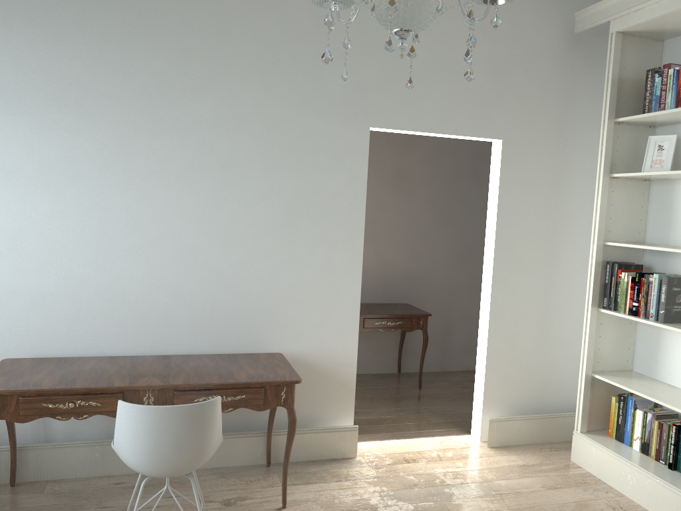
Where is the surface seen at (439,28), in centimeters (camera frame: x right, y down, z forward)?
(61, -138, 360)

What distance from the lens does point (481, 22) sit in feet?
12.1

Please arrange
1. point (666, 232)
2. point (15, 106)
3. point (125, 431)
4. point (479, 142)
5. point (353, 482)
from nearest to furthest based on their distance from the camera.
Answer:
1. point (125, 431)
2. point (15, 106)
3. point (353, 482)
4. point (666, 232)
5. point (479, 142)

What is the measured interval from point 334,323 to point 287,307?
31cm

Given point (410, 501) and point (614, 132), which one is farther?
point (614, 132)

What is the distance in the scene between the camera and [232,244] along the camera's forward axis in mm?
3363

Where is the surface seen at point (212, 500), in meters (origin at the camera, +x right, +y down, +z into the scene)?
(-0.65, 1.24, 3.00)

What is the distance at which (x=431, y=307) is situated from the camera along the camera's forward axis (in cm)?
556

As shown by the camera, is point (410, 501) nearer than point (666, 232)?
Yes

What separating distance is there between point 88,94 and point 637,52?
3.16m

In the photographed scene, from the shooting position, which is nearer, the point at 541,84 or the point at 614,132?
the point at 614,132

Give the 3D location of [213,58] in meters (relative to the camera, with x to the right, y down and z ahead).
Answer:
(-0.70, -1.08, 3.24)

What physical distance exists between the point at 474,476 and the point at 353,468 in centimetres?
71

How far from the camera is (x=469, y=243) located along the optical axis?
561 cm

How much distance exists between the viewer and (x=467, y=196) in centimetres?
556

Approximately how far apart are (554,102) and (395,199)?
5.93ft

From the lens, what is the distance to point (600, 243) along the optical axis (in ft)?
11.7

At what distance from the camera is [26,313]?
3.09 metres

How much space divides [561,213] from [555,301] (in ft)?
1.96

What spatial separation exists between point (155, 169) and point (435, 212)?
2950 millimetres

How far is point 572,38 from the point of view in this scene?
12.7ft

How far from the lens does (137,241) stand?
3.22 meters

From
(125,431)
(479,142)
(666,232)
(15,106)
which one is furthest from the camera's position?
(479,142)
